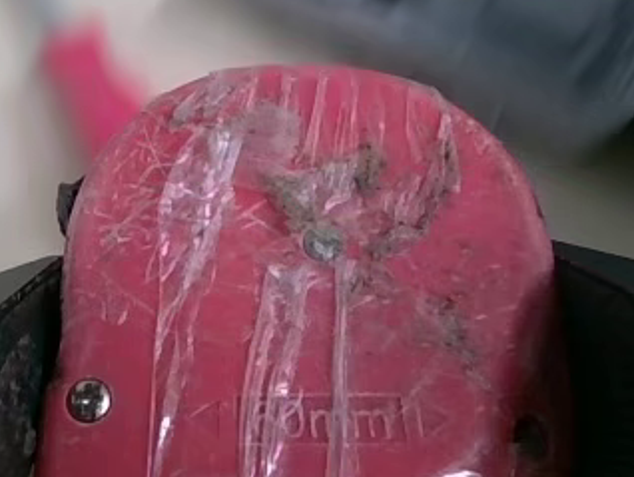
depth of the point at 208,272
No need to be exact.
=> 0.09 metres.
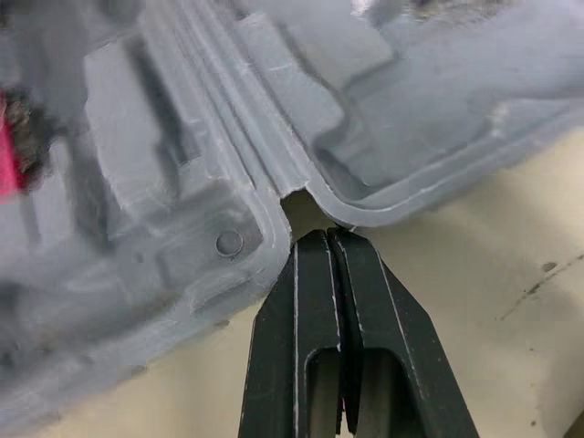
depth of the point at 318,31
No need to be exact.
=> 0.12 metres.
